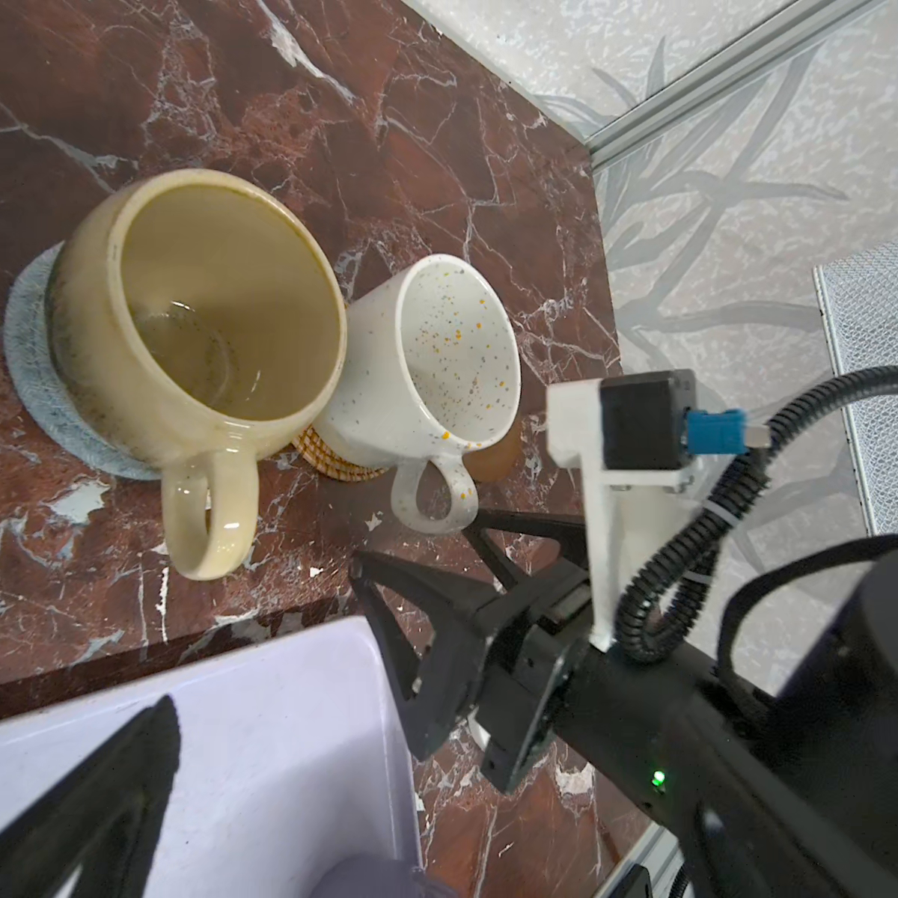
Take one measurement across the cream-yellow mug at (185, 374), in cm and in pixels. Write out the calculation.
Actual size ~ 10.0 cm
Edges: (95, 430), (335, 282)
Size in the image = sqrt((335 - 95)**2 + (430 - 282)**2) = 282 px
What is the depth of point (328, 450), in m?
0.30
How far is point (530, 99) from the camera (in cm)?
55.0
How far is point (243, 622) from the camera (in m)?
0.25
